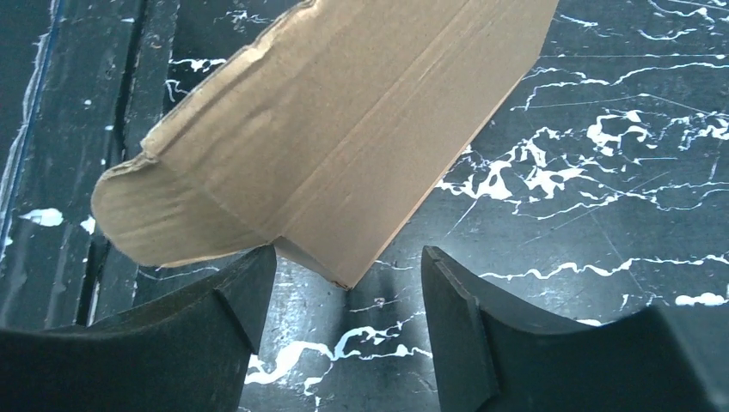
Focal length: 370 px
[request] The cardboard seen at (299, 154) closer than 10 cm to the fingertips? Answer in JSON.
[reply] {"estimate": true}
